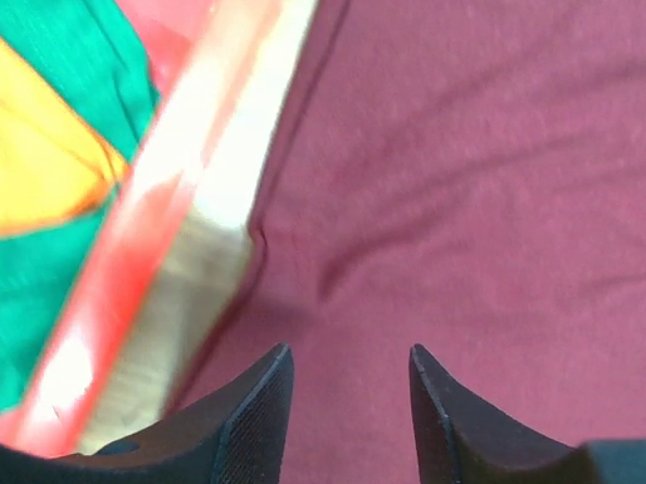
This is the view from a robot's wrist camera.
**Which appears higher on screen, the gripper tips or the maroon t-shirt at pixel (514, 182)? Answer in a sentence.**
In the photo, the maroon t-shirt at pixel (514, 182) appears higher than the gripper tips.

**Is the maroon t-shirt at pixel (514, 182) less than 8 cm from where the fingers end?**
No.

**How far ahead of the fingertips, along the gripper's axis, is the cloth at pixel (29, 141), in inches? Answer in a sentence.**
Depth-wise, along the approach, the cloth at pixel (29, 141) lies in front of the fingers by 2.2 in.

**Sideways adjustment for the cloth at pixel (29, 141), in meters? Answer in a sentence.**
To be in line with the cloth at pixel (29, 141), the fingertips should slide 0.102 m left.

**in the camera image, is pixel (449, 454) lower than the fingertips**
Yes.

